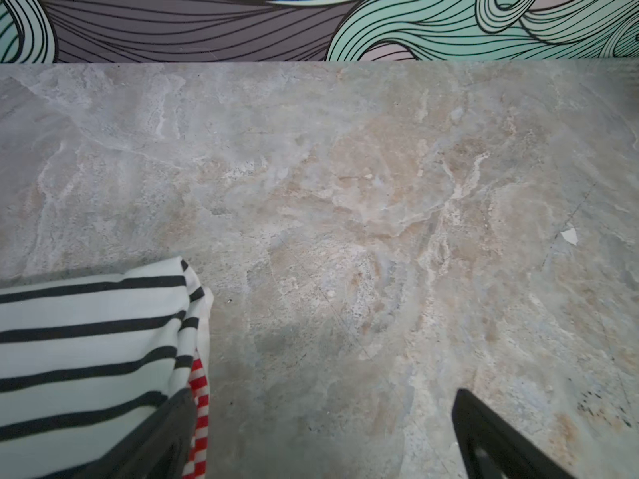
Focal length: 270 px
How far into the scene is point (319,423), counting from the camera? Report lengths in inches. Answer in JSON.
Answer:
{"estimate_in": 5.9}
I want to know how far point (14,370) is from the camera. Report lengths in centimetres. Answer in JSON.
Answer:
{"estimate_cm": 12.1}
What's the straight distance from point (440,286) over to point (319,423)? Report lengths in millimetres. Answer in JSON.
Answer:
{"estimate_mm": 124}
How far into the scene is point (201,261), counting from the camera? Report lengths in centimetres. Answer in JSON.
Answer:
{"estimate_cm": 19.7}
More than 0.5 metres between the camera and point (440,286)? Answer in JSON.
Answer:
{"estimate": false}
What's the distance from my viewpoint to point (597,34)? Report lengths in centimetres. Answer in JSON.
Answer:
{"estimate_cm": 46.1}
